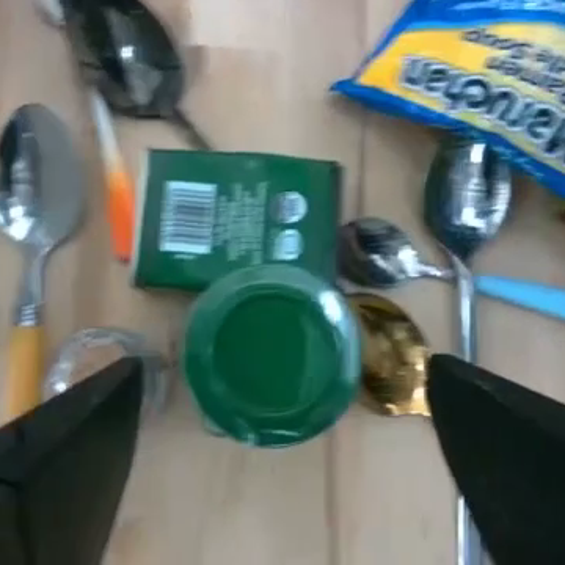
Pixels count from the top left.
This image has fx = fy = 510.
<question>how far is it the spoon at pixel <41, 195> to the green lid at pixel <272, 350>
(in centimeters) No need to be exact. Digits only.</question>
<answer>15</answer>
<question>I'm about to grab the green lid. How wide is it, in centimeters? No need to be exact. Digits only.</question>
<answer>4</answer>
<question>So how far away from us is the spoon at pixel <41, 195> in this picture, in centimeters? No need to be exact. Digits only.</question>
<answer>22</answer>
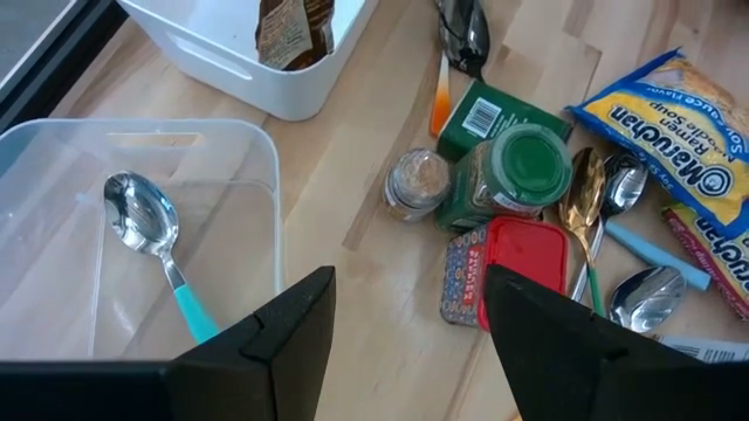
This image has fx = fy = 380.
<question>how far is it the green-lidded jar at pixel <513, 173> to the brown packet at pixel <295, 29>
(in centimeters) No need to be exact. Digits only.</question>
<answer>16</answer>
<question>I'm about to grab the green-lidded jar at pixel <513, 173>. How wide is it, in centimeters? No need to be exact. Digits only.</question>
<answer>4</answer>
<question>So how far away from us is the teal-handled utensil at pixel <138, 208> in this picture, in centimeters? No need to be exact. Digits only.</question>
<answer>24</answer>
